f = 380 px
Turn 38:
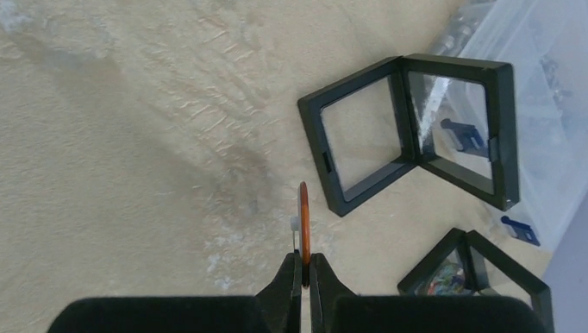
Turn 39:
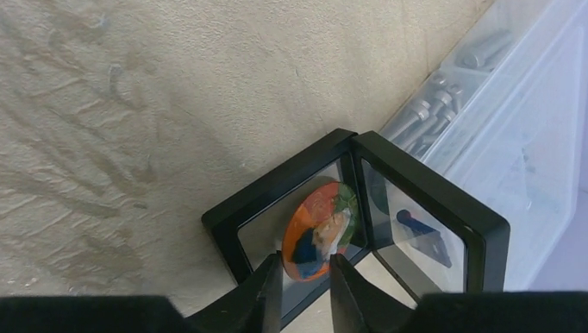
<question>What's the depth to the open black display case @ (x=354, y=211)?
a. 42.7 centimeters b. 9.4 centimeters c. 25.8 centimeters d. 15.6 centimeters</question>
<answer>d.</answer>
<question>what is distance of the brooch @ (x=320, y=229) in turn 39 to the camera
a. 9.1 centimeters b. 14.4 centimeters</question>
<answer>b.</answer>
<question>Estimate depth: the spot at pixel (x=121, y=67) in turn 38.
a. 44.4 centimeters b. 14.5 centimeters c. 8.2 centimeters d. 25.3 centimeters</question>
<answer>b.</answer>
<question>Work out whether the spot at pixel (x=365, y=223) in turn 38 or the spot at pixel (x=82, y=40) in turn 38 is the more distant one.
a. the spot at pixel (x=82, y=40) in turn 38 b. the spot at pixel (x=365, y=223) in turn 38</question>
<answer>b.</answer>
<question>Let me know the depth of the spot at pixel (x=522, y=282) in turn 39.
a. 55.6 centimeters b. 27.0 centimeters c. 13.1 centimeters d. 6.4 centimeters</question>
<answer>b.</answer>
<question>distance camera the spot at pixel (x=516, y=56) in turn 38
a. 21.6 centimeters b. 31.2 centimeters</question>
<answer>a.</answer>
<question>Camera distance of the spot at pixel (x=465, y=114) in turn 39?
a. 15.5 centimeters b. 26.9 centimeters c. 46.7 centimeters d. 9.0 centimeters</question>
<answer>a.</answer>
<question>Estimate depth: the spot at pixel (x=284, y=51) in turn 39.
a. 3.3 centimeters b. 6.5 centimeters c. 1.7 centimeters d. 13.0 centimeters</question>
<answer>d.</answer>
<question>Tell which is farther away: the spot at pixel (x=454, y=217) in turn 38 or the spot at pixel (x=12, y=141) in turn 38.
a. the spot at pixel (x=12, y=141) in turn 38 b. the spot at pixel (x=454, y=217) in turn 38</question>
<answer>b.</answer>
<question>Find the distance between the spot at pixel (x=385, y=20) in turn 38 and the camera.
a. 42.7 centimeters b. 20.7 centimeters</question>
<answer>b.</answer>
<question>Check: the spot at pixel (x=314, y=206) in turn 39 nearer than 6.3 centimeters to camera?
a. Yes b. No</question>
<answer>b.</answer>
